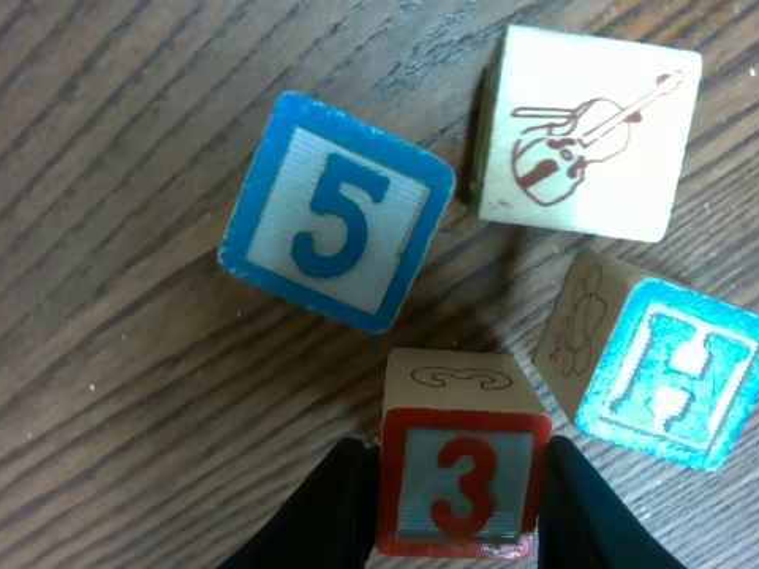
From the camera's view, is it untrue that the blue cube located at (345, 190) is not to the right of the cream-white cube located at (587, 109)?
no
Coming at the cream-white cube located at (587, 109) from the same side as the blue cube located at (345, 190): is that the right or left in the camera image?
left
